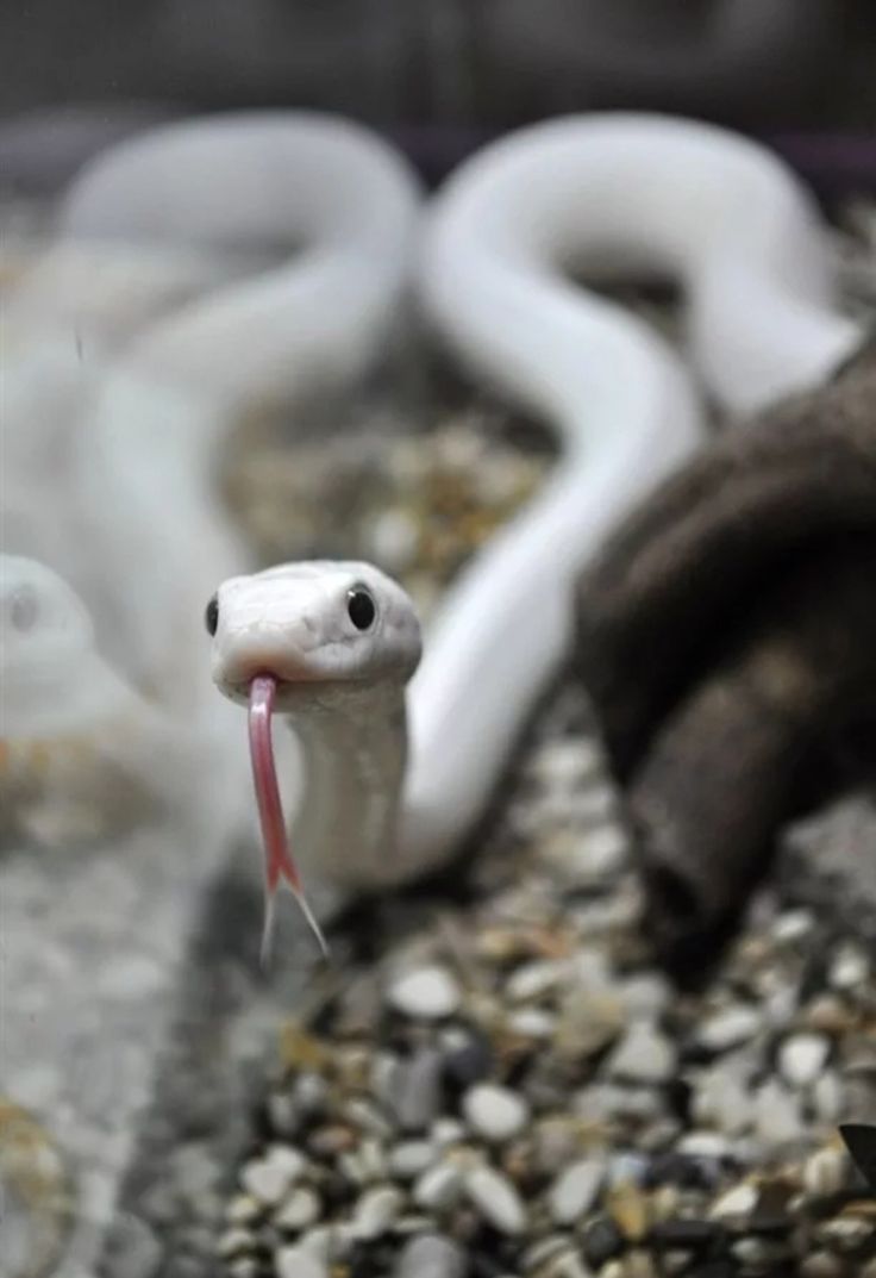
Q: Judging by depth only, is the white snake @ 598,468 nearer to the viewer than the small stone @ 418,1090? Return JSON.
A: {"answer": false}
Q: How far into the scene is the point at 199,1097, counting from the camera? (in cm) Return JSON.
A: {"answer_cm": 26.1}
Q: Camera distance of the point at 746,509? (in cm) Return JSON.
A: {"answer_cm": 27.6}
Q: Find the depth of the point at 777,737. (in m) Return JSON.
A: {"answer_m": 0.293}
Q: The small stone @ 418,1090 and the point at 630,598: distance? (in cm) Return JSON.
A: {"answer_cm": 6.3}
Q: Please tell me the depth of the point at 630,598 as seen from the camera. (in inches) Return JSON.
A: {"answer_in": 11.2}
